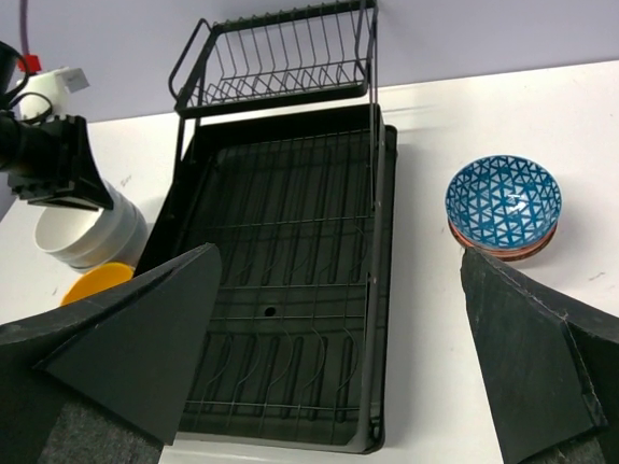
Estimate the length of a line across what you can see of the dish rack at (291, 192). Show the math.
Real size ~ 29.8 cm
Opposite edges: (161, 213), (391, 223)
Size in the image = sqrt((391 - 161)**2 + (223 - 213)**2) = 230 px
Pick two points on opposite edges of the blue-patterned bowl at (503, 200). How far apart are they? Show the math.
Real size ~ 11.7 cm
Opposite edges: (446, 202), (561, 202)
Size in the image = 561 - 446 = 115 px
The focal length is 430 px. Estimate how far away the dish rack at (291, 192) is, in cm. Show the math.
Distance = focal length * real size / size in the image = 430 * 29.8 / 230 = 55.7 cm
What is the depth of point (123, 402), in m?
0.09
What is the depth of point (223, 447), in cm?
45.6
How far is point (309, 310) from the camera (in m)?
0.50
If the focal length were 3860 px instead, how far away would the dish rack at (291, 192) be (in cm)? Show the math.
Distance = focal length * real size / size in the image = 3860 * 29.8 / 230 = 500.1 cm
